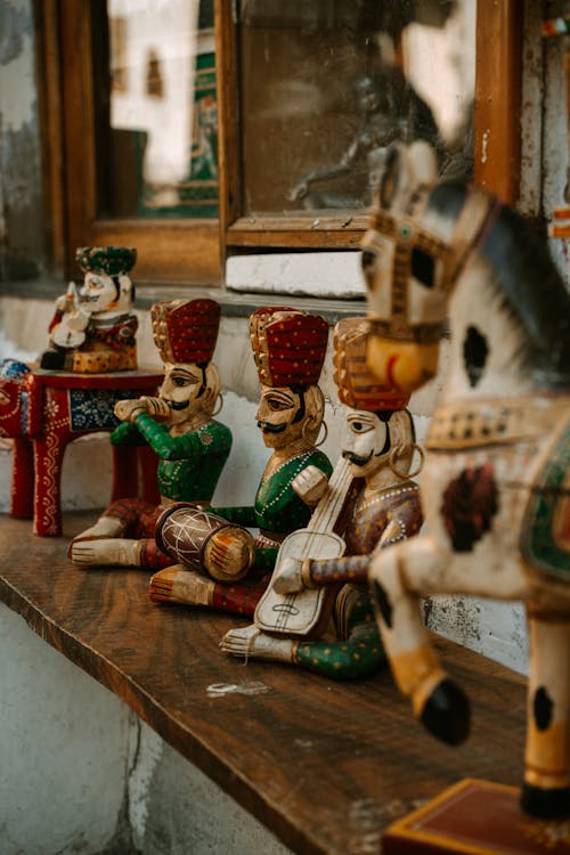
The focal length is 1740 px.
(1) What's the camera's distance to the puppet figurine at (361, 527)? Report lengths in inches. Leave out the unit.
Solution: 58.4
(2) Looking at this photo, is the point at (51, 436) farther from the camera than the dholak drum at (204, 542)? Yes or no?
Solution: yes
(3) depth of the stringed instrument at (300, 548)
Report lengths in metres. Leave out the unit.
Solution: 1.506
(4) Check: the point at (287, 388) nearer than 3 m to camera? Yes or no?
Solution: yes
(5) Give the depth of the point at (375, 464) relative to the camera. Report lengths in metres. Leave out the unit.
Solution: 1.480
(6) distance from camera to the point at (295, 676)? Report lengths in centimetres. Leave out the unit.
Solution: 146.5
